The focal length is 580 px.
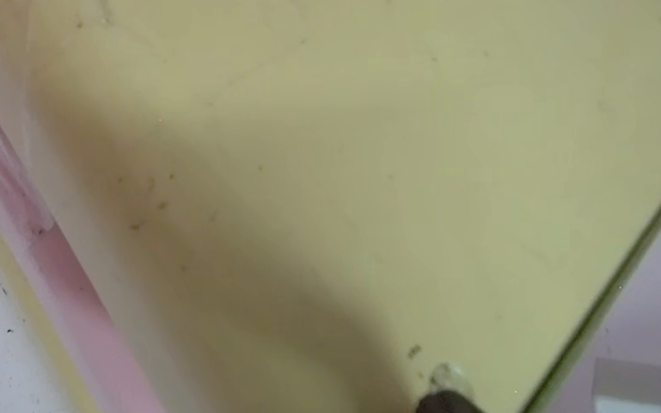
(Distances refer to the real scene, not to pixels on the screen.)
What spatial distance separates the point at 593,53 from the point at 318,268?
0.102m

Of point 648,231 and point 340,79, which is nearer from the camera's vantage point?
point 340,79

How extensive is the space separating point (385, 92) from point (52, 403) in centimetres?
23.8

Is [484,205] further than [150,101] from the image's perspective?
Yes

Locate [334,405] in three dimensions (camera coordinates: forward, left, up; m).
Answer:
(0.110, 0.001, -0.031)

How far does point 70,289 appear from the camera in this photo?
0.167m

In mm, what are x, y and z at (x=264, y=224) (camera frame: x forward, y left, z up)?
(108, 12, -3)

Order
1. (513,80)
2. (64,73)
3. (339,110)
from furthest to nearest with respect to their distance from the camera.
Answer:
(513,80), (339,110), (64,73)

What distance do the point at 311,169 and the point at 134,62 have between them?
3.9 centimetres

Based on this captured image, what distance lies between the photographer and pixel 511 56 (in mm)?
155

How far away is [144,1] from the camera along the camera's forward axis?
10.4cm

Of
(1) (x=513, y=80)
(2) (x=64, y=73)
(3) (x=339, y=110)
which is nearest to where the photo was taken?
(2) (x=64, y=73)

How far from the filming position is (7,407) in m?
0.265

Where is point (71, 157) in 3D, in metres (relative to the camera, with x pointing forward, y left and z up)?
(0.102, 0.048, 0.008)

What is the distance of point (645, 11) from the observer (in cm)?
19.2

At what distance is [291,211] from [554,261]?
0.060 metres

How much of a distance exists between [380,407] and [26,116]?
0.082 metres

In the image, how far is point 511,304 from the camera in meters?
0.134

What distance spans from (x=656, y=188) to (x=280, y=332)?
10.6 centimetres

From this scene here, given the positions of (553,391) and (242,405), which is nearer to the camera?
(242,405)

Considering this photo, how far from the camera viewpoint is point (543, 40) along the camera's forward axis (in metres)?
0.163

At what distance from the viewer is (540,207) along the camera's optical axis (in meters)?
0.146

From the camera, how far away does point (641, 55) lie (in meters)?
0.183
